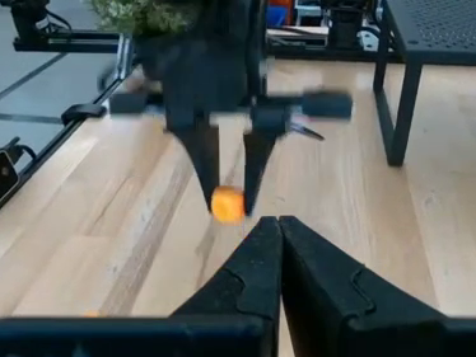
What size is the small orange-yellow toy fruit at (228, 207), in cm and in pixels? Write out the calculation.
True size ~ 2.8 cm
Opposite edges: (228, 187), (228, 222)
Size in pixels = 222 - 187 = 35 px
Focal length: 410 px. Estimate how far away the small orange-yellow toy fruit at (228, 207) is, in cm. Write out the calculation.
Depth = focal length * true size / size in pixels = 410 * 2.8 / 35 = 32.8 cm
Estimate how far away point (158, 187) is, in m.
0.446
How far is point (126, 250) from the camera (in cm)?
37.3
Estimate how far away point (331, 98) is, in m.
0.280
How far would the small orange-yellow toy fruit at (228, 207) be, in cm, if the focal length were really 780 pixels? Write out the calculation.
Depth = focal length * true size / size in pixels = 780 * 2.8 / 35 = 62.4 cm
